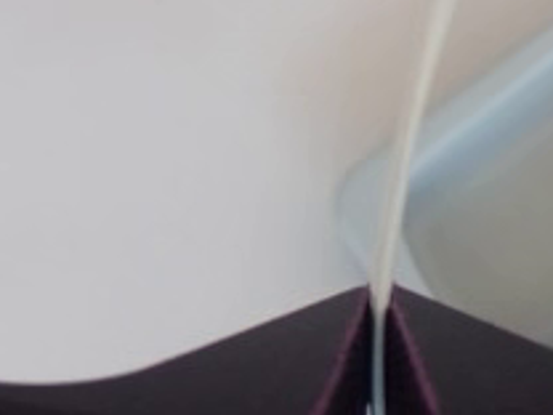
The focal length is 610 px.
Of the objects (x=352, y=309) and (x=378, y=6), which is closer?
(x=352, y=309)

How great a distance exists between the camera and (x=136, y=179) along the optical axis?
216 mm

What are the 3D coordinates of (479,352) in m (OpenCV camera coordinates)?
(0.022, 0.017, 0.063)

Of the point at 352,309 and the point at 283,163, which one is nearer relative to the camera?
the point at 352,309

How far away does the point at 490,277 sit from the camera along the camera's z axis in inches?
7.46

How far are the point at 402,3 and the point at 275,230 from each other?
4.00 inches

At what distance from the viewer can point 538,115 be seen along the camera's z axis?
198 mm

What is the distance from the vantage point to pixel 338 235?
201 millimetres

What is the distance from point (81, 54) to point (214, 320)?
120mm

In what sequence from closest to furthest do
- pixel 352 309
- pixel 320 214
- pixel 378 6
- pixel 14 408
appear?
1. pixel 14 408
2. pixel 352 309
3. pixel 320 214
4. pixel 378 6

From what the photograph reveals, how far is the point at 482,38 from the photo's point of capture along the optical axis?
0.215 metres

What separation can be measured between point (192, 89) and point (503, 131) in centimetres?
11.4

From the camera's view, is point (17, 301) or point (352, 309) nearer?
point (352, 309)

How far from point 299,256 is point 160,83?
85mm

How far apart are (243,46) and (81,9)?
0.252ft

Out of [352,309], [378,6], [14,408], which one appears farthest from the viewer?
[378,6]

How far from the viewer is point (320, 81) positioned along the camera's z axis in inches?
8.56

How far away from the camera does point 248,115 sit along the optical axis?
0.217 metres

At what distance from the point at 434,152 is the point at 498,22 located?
0.085 metres

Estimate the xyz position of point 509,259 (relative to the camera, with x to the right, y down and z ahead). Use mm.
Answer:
(77, 18, 190)

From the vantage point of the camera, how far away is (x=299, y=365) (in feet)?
0.209

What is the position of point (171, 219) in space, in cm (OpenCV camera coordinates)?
(-3.7, 0.5, 21.0)

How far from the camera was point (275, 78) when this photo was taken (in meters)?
0.220
